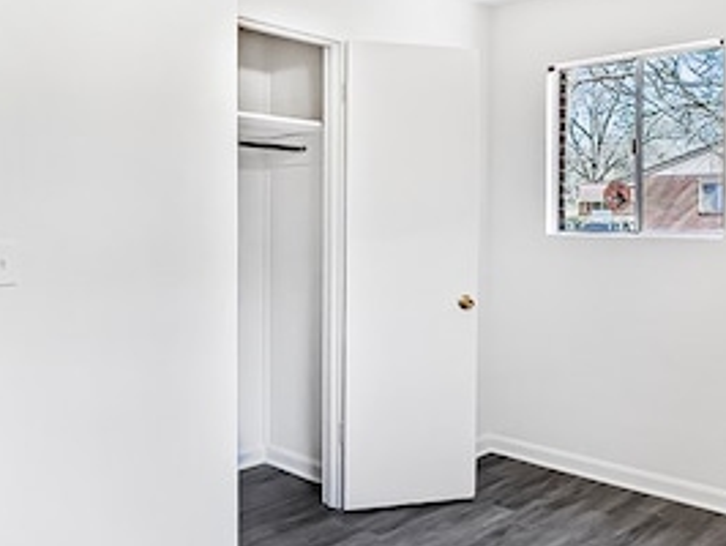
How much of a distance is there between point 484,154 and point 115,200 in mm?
2574

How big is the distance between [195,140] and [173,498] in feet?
3.87

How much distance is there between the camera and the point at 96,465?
238cm

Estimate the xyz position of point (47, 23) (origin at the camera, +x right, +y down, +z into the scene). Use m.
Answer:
(-0.89, -0.70, 2.27)

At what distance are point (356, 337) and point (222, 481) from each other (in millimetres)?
1100

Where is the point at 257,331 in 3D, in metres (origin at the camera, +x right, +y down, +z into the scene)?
(-0.57, 0.33, 4.33)

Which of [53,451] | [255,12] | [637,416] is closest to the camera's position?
[53,451]

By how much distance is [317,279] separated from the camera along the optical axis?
4015 millimetres

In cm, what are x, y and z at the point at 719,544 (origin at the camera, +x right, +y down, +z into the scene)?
(149, 114, 321)

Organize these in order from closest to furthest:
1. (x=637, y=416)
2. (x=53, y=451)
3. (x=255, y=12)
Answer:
(x=53, y=451) < (x=255, y=12) < (x=637, y=416)

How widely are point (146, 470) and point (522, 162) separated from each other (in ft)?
8.95

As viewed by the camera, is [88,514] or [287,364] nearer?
[88,514]

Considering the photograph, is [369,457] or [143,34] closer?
[143,34]

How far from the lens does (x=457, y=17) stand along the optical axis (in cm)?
426

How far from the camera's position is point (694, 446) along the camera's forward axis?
145 inches

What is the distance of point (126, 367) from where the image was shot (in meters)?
2.46

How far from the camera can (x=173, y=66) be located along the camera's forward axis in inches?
101

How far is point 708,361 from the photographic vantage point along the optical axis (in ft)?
11.9

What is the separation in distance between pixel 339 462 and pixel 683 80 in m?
2.43

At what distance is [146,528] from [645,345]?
99.3 inches

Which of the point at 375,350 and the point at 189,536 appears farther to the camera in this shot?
the point at 375,350

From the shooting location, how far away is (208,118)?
2659 mm

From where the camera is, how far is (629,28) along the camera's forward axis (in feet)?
12.8
